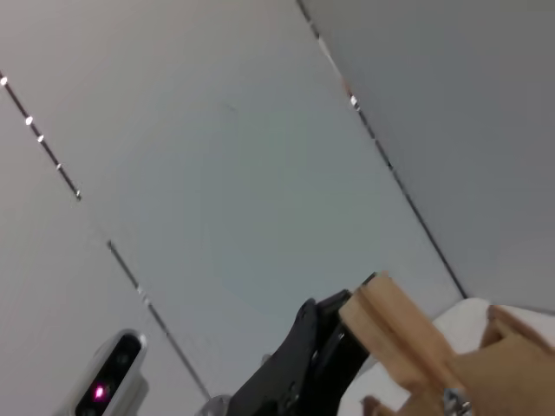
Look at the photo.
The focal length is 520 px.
The camera sees point <134, 200> at a depth of 69.9 centimetres.
The straight-line distance between point <269, 302> and point <134, 200> is 23.2 centimetres.
The distance between the lens and point <291, 287> is 74.8 centimetres.
The camera sees point <123, 149> at a depth of 69.3 centimetres.
